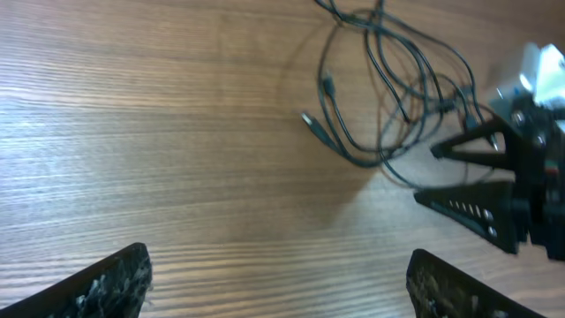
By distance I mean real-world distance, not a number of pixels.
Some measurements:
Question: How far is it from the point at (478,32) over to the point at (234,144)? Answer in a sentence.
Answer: The point at (478,32) and the point at (234,144) sit about 37.5 cm from each other.

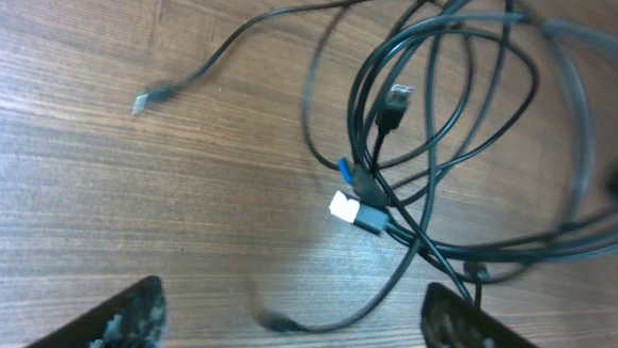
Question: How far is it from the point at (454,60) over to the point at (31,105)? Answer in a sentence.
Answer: The point at (454,60) and the point at (31,105) sit about 38.4 cm from each other.

